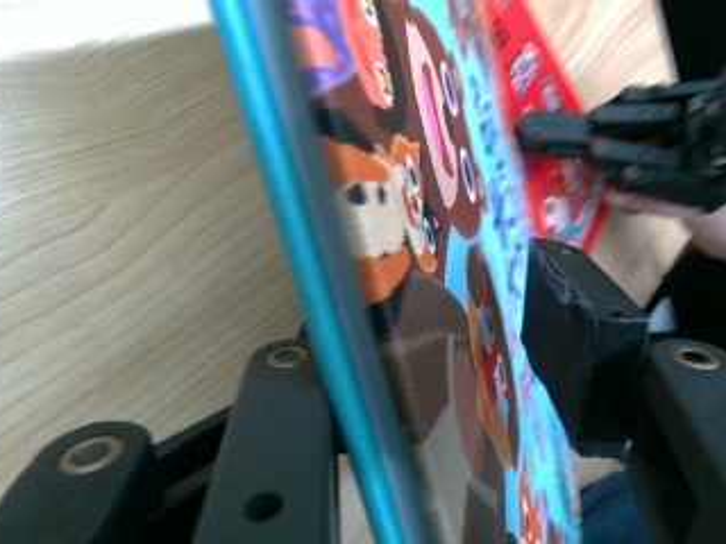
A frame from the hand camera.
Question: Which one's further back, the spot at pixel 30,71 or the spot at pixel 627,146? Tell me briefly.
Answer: The spot at pixel 627,146 is further.

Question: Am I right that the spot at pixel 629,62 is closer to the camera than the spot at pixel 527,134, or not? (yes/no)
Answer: no

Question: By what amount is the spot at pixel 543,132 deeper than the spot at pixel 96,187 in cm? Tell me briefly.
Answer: About 9.1cm further away.

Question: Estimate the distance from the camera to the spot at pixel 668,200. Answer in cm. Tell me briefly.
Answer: About 27.1cm.

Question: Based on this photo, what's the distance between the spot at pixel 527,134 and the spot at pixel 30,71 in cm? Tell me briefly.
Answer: It's about 22.2cm.

